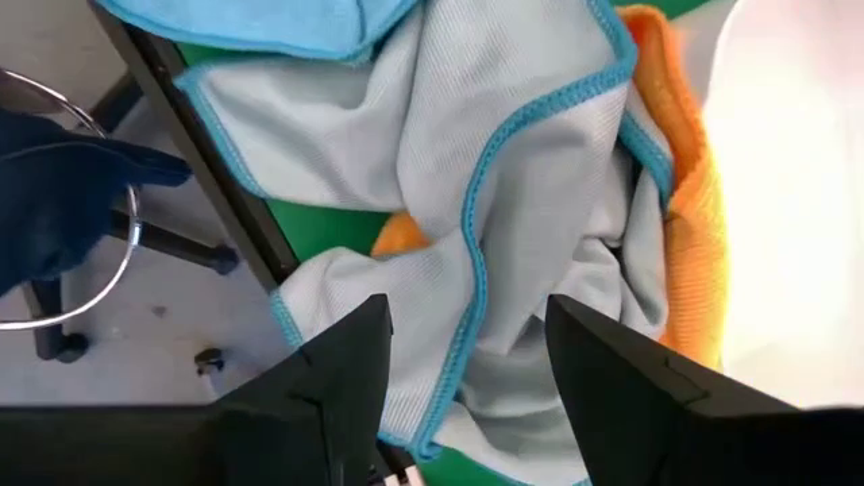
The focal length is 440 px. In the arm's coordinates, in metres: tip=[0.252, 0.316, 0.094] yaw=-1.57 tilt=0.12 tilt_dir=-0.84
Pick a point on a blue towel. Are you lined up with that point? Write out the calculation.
Blue towel: at (316, 29)
Where the gripper would land: (455, 275)
Error right in the picture ~ -0.044 m
Error up in the picture ~ 0.078 m
Picture right, in the arm's axes = (cos(yaw), sin(yaw)) = (cos(-1.57), sin(-1.57)) = (0.001, -1.000)
Picture up, in the arm's axes = (-sin(yaw), cos(yaw)) = (1.000, 0.001)
Move = error right * picture right + error up * picture up = -0.044 * (0.001, -1.000) + 0.078 * (1.000, 0.001) = (0.078, 0.044) m
Goal = tip + move = (0.252, 0.316) + (0.078, 0.044) = (0.330, 0.360) m
Length of the move = sqrt(0.078**2 + 0.044**2) = 0.090 m
Lined up (within 0.02 m)? 0.090 >= 0.02, so no
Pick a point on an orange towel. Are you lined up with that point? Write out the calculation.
Orange towel: at (697, 263)
Where the gripper would land: (455, 275)
Error right in the picture ~ 0.086 m
Error up in the picture ~ 0.000 m
Picture right, in the arm's axes = (cos(yaw), sin(yaw)) = (cos(-1.57), sin(-1.57)) = (0.001, -1.000)
Picture up, in the arm's axes = (-sin(yaw), cos(yaw)) = (1.000, 0.001)
Move = error right * picture right + error up * picture up = 0.086 * (0.001, -1.000) + 0.000 * (1.000, 0.001) = (0.000, -0.086) m
Goal = tip + move = (0.252, 0.316) + (0.000, -0.086) = (0.252, 0.230) m
Length of the move = sqrt(0.000**2 + (-0.086)**2) = 0.086 m
Lined up (within 0.02 m)? 0.086 >= 0.02, so no
